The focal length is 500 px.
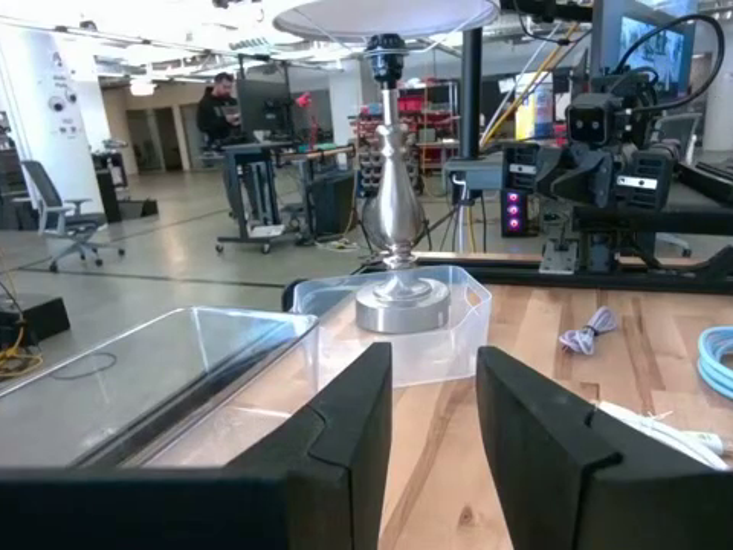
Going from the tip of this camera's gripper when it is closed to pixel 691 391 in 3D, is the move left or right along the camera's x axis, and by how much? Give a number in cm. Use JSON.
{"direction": "right", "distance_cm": 25.1}

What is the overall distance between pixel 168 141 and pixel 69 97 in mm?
1083

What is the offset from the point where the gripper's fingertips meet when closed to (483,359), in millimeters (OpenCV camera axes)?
(8, -3, -10)

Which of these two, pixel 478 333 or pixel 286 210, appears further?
pixel 286 210

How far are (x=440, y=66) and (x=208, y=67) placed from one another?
237.5 cm

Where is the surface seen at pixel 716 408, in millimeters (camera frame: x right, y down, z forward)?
(270, 103, 364)

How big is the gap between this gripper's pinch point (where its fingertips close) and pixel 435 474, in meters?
0.260

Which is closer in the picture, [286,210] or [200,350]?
[200,350]

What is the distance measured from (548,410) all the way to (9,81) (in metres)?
5.169

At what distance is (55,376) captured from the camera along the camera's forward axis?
382 millimetres

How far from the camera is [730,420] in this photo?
0.349m

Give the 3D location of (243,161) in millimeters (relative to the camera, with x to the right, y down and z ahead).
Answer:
(-1021, -949, 4186)

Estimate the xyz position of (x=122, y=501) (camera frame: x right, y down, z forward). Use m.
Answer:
(-0.018, 0.017, 0.037)

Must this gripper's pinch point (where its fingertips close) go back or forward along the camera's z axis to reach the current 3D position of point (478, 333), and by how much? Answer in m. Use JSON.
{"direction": "forward", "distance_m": 0.377}

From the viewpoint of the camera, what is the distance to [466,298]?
1.915ft

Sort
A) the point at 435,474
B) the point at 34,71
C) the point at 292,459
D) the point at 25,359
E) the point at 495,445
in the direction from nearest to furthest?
1. the point at 292,459
2. the point at 495,445
3. the point at 435,474
4. the point at 25,359
5. the point at 34,71

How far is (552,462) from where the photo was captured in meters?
0.066

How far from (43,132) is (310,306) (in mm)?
4638

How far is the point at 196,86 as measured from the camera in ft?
16.823

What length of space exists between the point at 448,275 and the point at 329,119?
425.5 cm

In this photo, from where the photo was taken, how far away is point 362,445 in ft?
0.225

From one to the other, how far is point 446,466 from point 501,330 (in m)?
0.224

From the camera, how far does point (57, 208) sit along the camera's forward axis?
4.332 metres

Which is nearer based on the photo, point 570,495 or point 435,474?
point 570,495

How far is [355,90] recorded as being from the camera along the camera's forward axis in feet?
14.567

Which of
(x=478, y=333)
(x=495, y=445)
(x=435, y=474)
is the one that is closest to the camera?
(x=495, y=445)

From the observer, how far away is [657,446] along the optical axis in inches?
2.42
